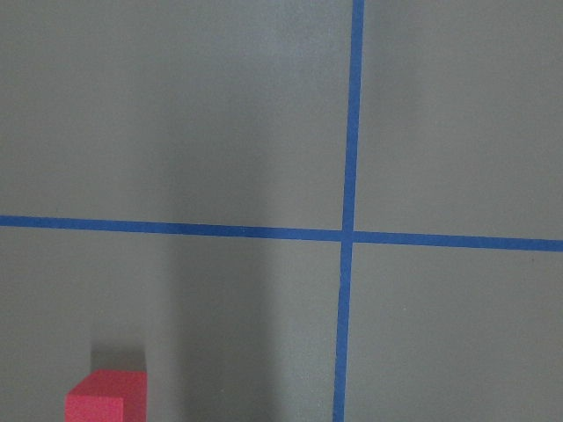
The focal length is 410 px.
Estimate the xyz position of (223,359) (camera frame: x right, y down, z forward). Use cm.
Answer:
(-5.2, 13.3, 36.1)

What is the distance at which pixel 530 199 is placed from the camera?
0.339 m

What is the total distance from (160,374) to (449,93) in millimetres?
349

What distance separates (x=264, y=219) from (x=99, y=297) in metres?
0.163

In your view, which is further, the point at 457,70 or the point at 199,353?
the point at 199,353

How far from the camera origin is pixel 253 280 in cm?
35.4

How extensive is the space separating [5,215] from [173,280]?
161 mm

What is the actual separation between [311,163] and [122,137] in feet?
0.540

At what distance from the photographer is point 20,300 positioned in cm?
36.5

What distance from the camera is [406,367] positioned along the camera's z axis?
1.162ft

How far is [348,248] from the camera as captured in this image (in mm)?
348

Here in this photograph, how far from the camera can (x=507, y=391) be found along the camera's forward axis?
1.155 ft

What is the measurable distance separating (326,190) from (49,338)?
28.2cm

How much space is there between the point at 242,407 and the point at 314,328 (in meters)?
0.098

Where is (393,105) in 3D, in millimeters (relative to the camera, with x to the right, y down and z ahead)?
(93, -87, 338)

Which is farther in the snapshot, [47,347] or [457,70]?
[47,347]

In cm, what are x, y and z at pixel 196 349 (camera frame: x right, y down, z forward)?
(-7.6, 12.5, 36.1)

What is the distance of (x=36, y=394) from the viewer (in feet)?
1.216

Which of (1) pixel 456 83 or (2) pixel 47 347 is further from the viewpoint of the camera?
(2) pixel 47 347

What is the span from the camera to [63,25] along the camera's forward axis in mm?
345

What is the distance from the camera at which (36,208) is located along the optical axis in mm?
358
